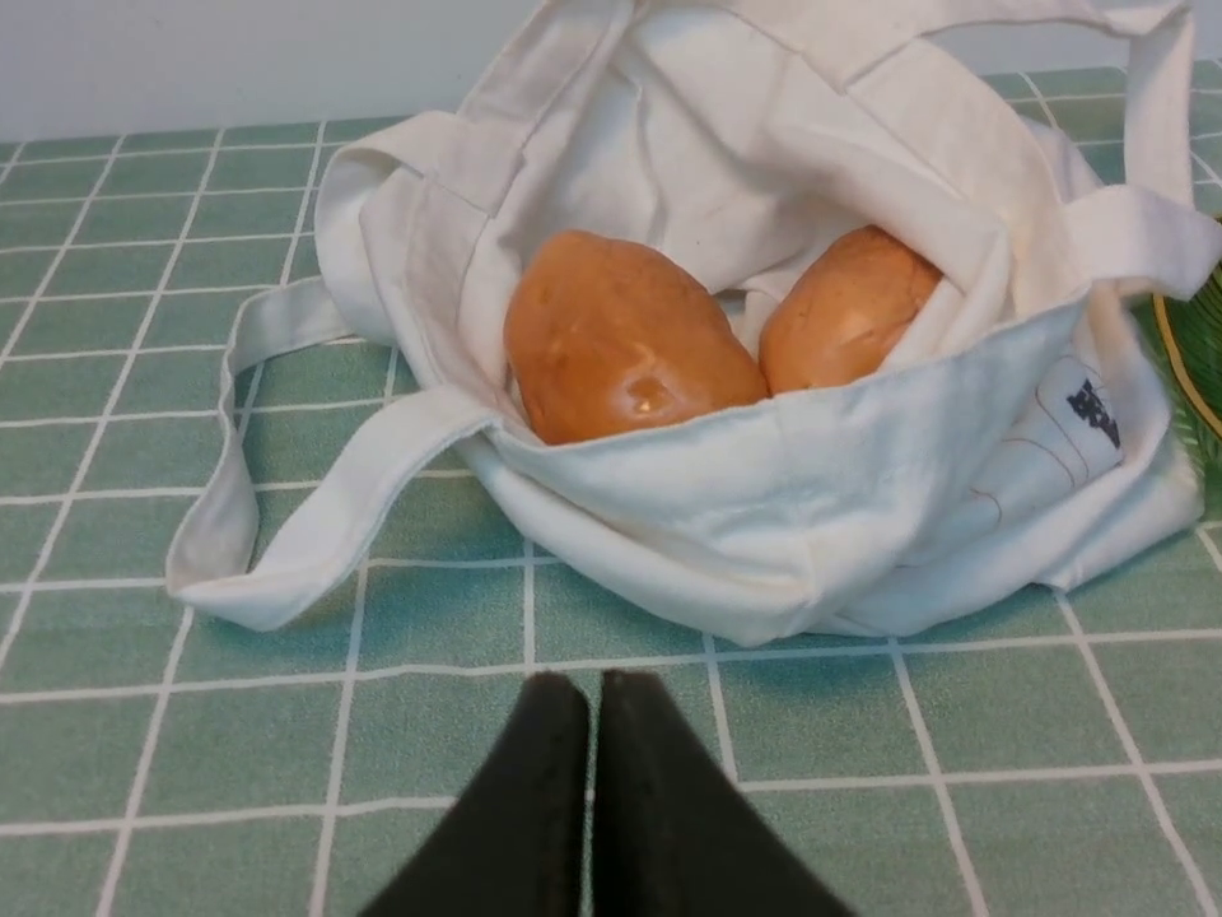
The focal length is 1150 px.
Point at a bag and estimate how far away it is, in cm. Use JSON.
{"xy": [831, 510], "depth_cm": 25.1}
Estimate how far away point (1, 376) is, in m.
0.404
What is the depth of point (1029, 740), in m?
0.274
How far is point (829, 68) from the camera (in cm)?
33.4
